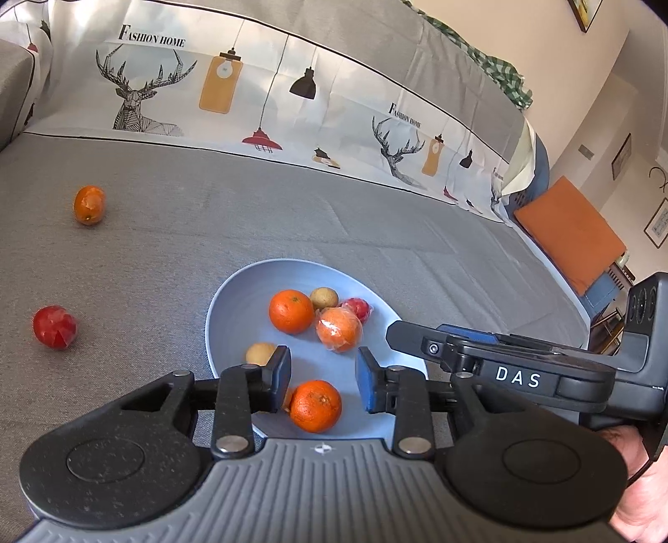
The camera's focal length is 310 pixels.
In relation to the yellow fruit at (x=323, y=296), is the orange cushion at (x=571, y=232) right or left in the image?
Right.
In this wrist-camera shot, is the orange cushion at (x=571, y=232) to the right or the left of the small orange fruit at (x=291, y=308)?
Right.
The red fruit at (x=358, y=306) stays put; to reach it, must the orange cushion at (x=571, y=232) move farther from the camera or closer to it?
Closer.
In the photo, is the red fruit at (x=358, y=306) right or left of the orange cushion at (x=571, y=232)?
Left.
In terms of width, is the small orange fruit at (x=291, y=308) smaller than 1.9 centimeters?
Nope.
